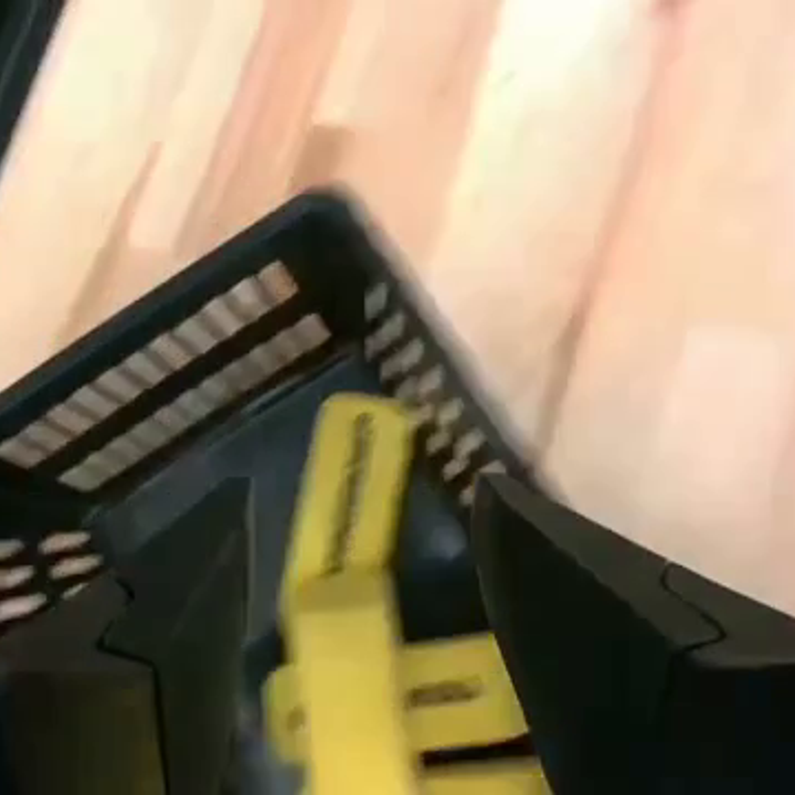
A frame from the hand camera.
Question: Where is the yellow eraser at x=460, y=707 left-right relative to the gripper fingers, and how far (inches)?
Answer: 0.9 inches to the right.

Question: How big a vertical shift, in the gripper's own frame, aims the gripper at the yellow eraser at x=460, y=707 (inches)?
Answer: 2.5 inches down.

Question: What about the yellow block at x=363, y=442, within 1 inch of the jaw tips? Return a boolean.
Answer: False

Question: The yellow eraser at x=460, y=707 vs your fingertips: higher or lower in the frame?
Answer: Lower.

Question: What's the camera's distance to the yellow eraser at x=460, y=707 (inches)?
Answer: ~6.2 inches.

